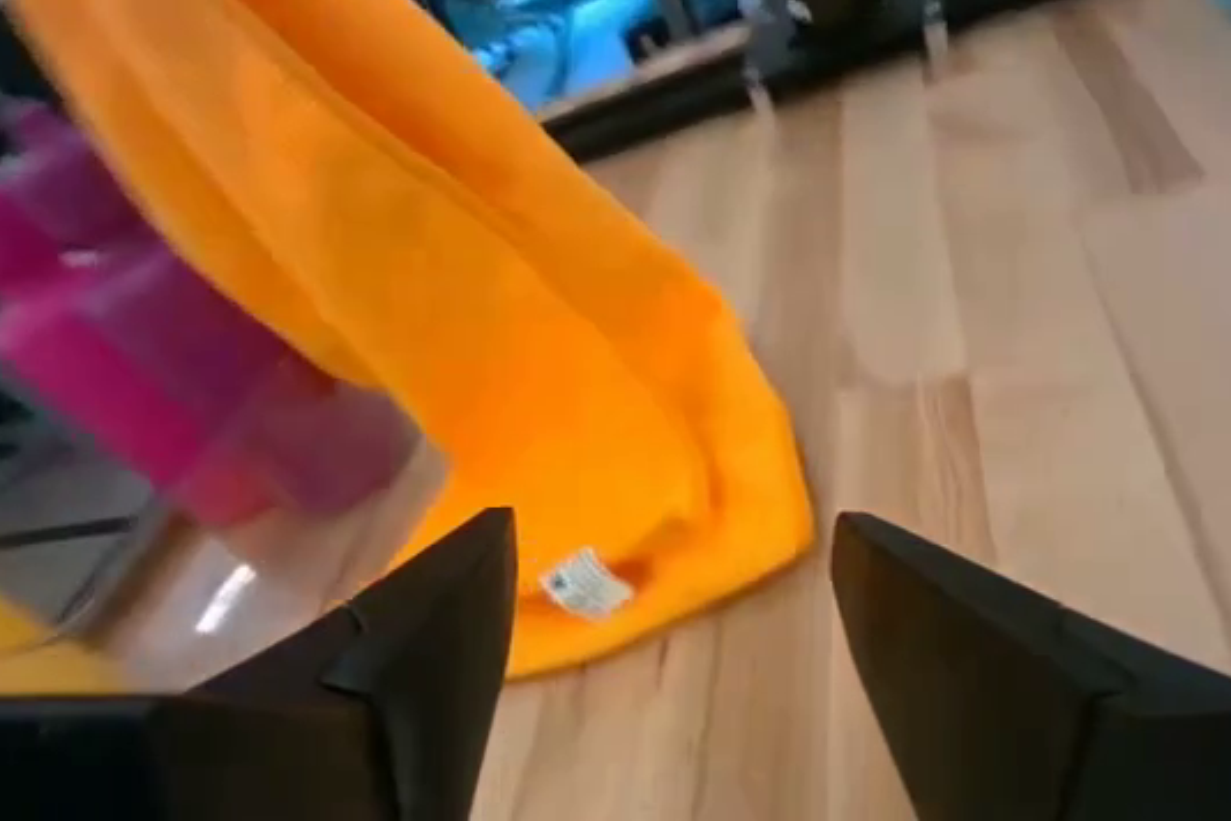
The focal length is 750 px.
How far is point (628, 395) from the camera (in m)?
0.260
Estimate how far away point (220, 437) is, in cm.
33.3
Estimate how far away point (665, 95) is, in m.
0.539
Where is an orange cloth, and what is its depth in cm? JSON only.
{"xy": [337, 164], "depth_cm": 21.4}
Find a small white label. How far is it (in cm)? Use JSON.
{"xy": [582, 586], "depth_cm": 22.8}
